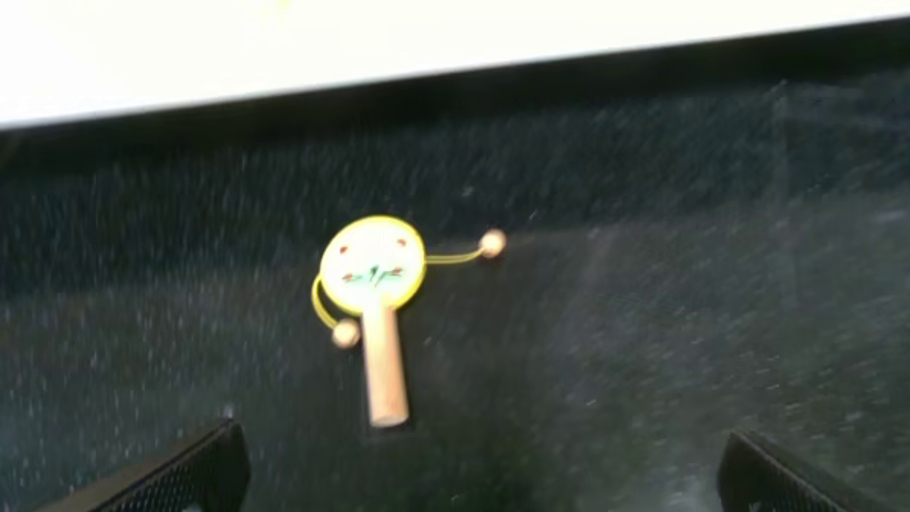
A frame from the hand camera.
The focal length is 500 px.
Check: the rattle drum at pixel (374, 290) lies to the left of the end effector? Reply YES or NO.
YES.
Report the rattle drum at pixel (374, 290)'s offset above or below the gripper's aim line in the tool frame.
4.4 centimeters down.
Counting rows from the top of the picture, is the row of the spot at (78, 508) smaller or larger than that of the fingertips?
Larger.
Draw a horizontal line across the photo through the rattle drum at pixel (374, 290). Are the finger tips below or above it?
Below.
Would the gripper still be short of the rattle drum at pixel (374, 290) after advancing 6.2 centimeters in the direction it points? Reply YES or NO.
YES.
